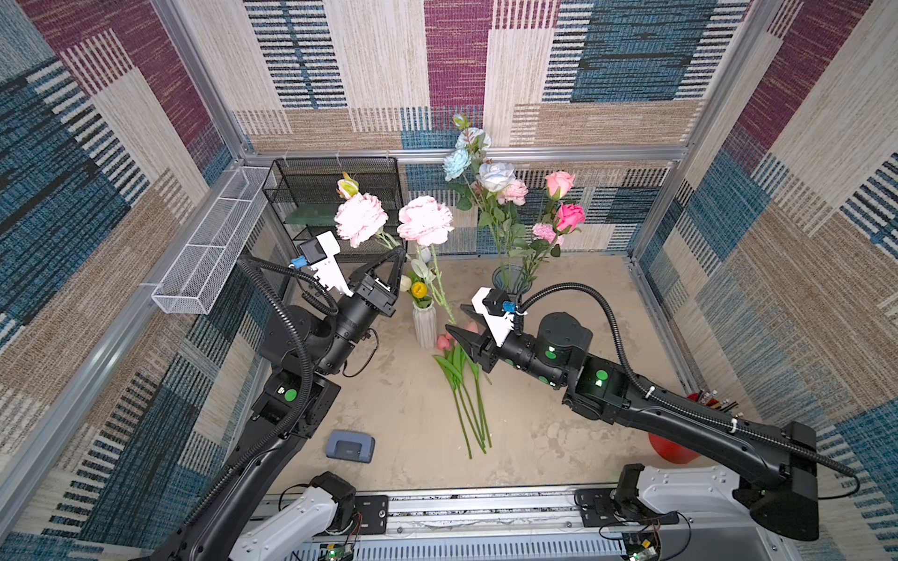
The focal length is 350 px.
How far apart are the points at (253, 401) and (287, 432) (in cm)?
66.8
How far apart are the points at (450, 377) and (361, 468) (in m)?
0.297
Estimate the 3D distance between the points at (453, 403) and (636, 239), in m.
0.839
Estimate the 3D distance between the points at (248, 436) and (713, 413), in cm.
58.4
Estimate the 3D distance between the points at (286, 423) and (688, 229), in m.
1.086
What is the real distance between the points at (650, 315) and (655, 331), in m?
0.059
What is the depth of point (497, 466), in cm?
81.2
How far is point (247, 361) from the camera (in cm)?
97.2
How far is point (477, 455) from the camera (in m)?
0.831
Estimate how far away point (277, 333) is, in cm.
40.4
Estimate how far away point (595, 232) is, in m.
1.214
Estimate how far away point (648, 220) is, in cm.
114.0
